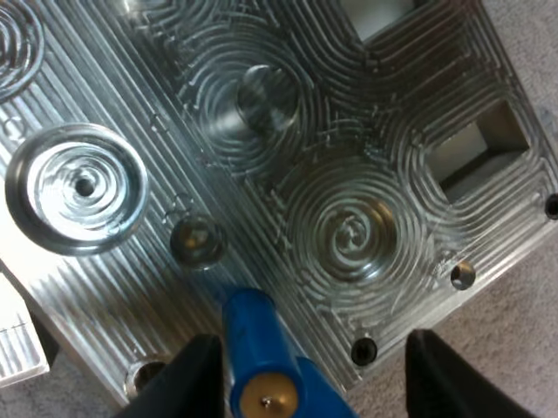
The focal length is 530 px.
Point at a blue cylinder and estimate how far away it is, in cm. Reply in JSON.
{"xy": [262, 359], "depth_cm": 13.2}
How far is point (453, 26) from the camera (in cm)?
18.8
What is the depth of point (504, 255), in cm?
20.5
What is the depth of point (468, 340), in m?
0.271
